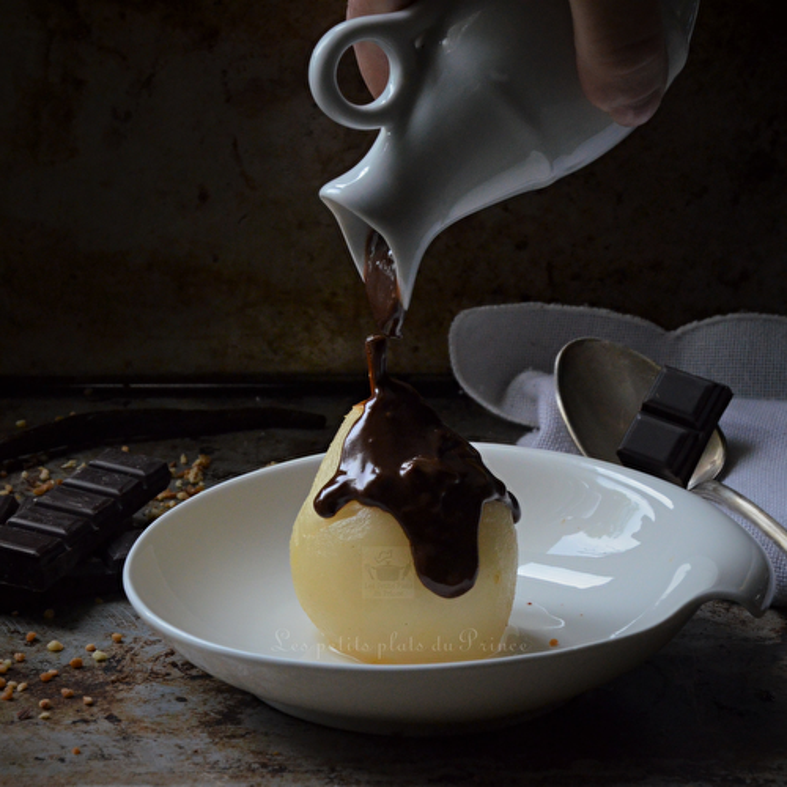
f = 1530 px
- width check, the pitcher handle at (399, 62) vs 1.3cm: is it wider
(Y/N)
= Y
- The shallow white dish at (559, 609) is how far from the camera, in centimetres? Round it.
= 49
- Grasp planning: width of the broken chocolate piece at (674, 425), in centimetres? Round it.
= 3
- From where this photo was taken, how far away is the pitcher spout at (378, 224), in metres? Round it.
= 0.43
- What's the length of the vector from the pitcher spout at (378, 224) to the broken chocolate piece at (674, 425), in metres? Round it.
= 0.23
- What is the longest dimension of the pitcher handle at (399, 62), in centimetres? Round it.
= 4
